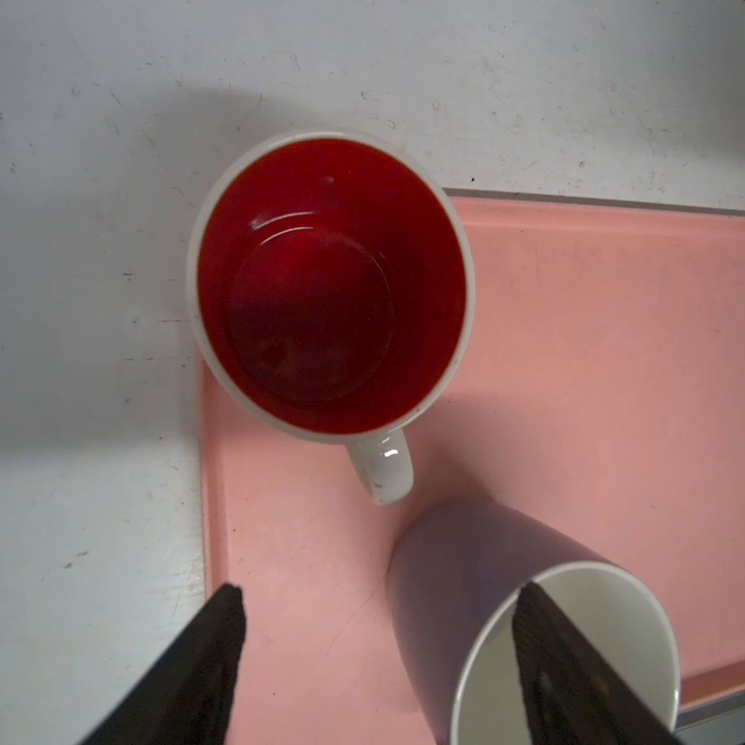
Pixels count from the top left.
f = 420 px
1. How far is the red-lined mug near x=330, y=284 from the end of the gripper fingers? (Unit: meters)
0.132m
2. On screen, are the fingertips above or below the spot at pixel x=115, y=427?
below
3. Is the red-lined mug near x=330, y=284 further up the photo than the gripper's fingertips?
yes
